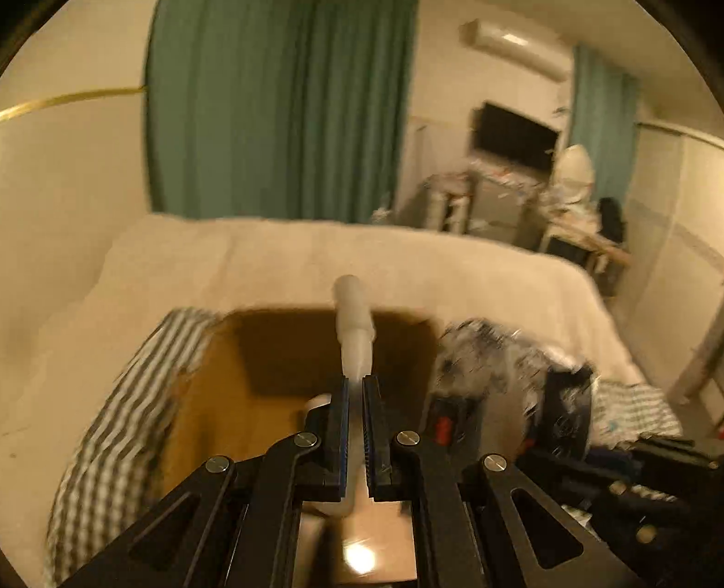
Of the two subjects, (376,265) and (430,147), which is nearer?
(376,265)

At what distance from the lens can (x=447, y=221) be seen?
1.881 meters

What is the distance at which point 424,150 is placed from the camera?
6.619 feet

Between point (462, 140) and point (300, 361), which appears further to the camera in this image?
point (462, 140)

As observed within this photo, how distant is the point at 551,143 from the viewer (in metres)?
1.719

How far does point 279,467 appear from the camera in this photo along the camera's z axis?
0.064m

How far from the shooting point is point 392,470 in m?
0.070

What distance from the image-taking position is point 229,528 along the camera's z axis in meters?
0.048

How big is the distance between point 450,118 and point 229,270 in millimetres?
2089

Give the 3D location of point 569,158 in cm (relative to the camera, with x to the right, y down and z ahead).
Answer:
(173.7, -116.8, 170.5)

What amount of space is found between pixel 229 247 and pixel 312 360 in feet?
1.328

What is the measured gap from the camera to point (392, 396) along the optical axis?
33.1cm

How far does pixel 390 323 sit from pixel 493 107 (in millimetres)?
2281

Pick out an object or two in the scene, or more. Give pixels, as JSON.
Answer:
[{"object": "open cardboard box", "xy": [216, 388]}, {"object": "pale tube", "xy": [354, 328]}]

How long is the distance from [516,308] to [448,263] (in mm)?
178

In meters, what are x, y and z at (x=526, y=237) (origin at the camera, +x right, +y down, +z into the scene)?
(1.250, -0.448, 1.870)

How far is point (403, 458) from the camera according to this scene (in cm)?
7.3
